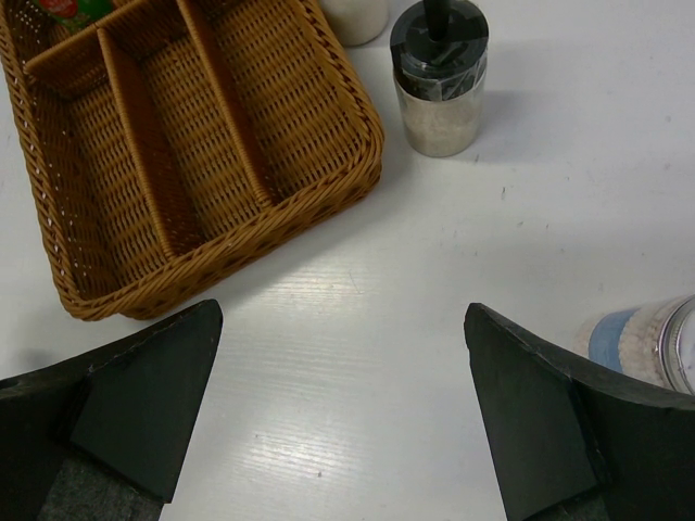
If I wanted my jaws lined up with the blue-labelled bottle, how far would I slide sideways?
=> 0.140 m right.
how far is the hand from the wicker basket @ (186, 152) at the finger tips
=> ~0.326 m.
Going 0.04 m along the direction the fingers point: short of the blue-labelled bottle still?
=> No.
